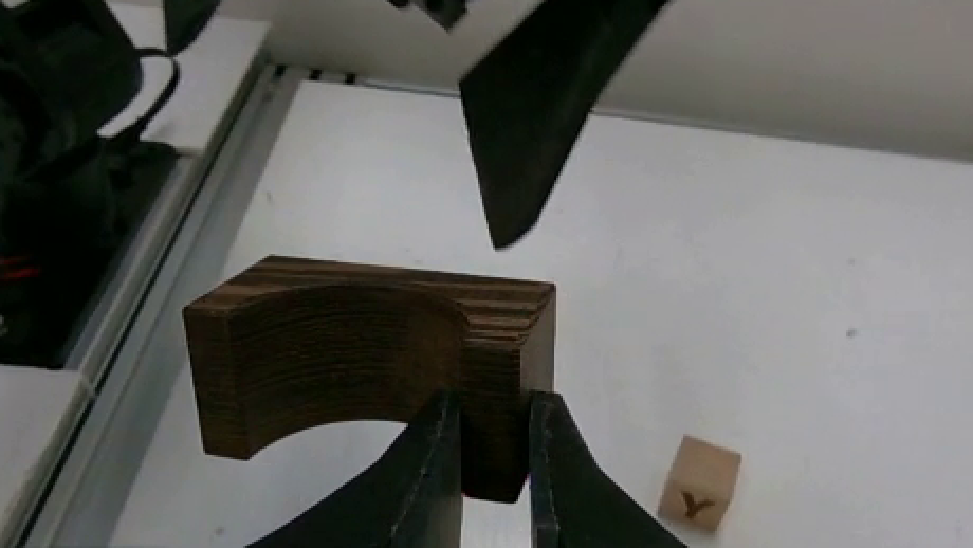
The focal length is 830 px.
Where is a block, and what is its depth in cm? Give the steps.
Location: (703, 481)
Edge pixels: (688, 524), (714, 445)
Size in the image = sqrt((714 - 688)^2 + (524 - 445)^2) = 83 px
Actual size: about 4.1 cm
Depth = focal length * actual size / size in the image = 830 * 4.1 / 83 = 41.0 cm
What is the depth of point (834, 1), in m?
0.691
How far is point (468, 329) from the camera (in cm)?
13.7
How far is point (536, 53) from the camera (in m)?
0.227
